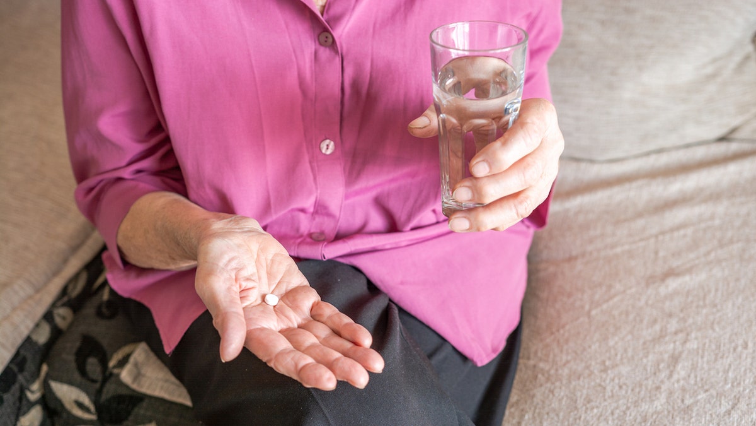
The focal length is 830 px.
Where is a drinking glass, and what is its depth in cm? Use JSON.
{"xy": [474, 93], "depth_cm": 61.7}
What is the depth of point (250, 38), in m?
0.707
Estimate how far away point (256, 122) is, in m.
0.728
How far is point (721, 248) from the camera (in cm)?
87.8
